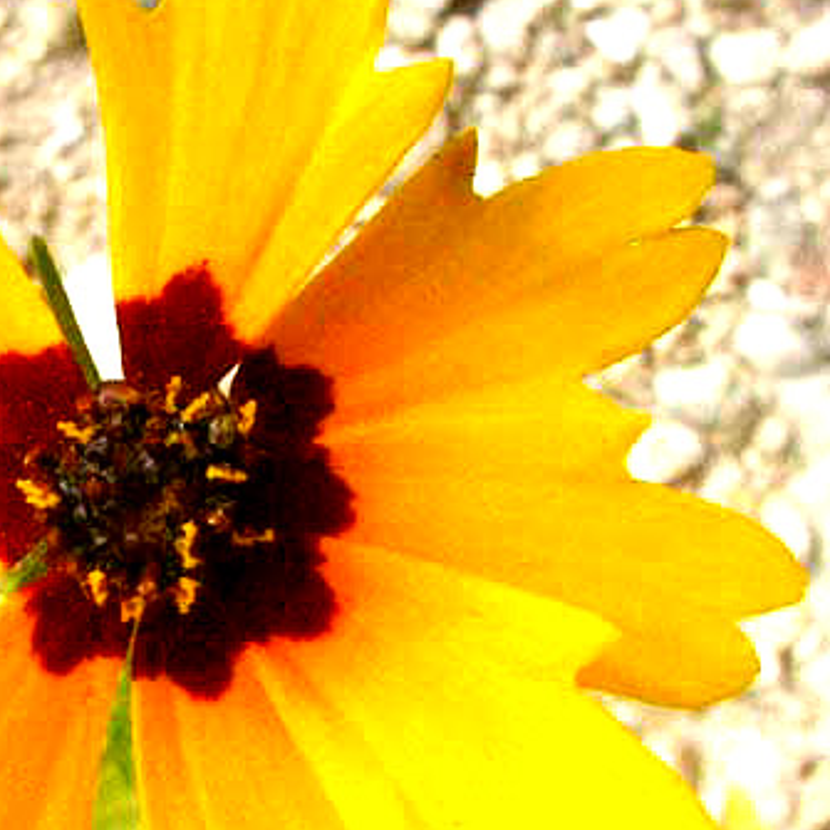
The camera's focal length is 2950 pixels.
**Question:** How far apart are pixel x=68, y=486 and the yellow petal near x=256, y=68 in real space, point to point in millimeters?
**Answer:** 13mm

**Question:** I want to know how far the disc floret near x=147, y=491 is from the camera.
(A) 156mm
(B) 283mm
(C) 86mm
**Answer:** C

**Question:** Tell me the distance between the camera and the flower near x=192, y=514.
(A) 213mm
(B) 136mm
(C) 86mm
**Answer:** C

